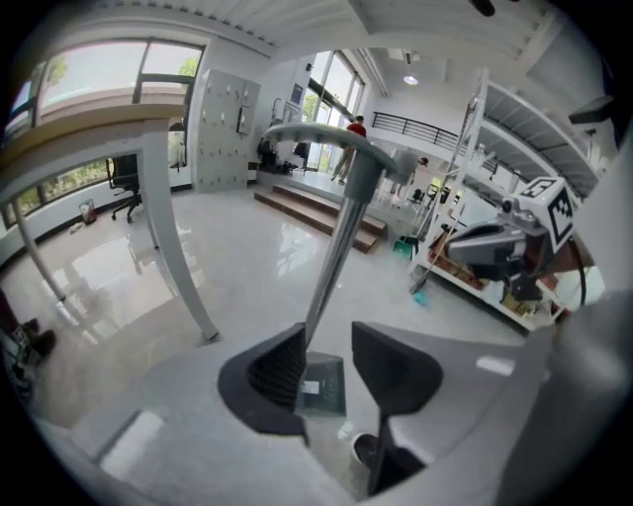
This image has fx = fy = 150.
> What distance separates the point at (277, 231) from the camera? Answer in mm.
The point at (277, 231) sits about 1353 millimeters away.
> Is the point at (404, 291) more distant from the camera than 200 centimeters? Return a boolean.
false
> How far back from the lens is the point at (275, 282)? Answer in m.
0.851 meters or so.
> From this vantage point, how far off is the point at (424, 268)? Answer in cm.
Maybe 124.2 centimeters.
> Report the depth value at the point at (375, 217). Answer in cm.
About 184.1 centimeters from the camera.
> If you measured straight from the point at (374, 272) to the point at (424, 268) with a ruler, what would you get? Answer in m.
They're about 0.550 meters apart.
